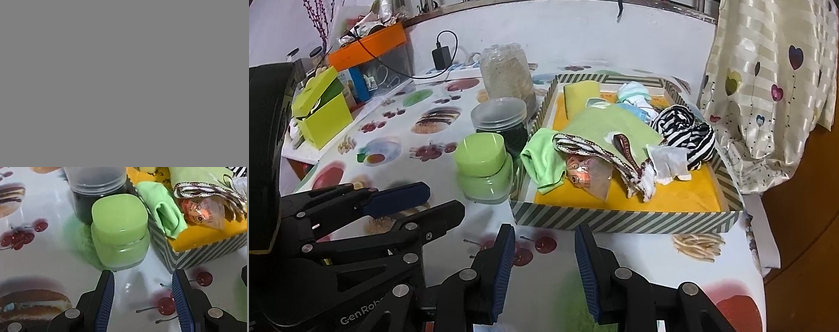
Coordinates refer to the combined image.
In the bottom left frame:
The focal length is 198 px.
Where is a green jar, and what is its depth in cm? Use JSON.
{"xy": [120, 227], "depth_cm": 16.1}
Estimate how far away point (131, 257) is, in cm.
18.5
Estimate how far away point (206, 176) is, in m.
0.219
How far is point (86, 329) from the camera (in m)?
0.072
